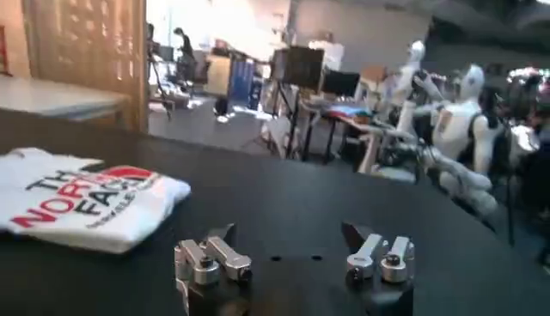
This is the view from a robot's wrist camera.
What distance is the point at (x=251, y=202) from the camera at in centimetres? Number only. Answer: 51.2
In this picture, how far from the camera is the point at (x=33, y=150) in centimetres? Number only. Answer: 50.5
Estimate depth: the point at (x=70, y=148). (in centimetres) Number only. Answer: 60.4
How far into the scene is the point at (x=126, y=104), counting from the camera in centimetres? Number only. Answer: 129.1
distance camera the point at (x=171, y=202)
(in centimetres) Number only. Answer: 41.8
How long would a straight line from the point at (x=126, y=104) to the point at (x=251, y=202) be in centimetres? Number only. Answer: 107.0
I want to know how far the point at (x=146, y=241) is from the camera. (in centimetres) Number only. Answer: 35.6
